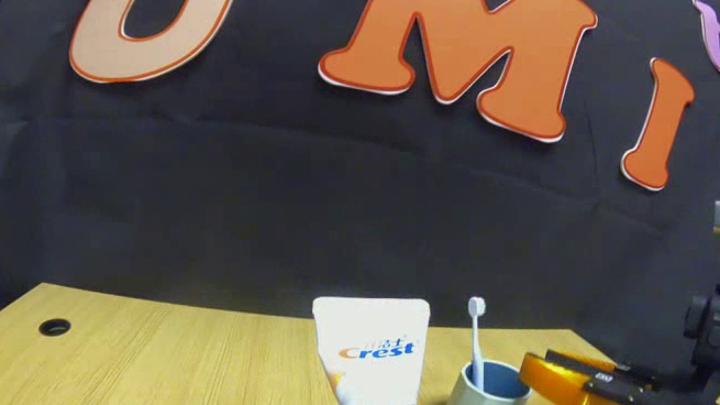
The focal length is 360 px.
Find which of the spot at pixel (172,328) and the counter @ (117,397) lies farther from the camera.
The spot at pixel (172,328) is farther.
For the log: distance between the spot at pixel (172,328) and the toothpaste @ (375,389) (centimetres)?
About 51.4 cm apart.
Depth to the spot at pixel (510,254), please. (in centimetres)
Estimated at 58.4 cm.
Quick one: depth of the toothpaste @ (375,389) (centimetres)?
About 9.8 cm from the camera.
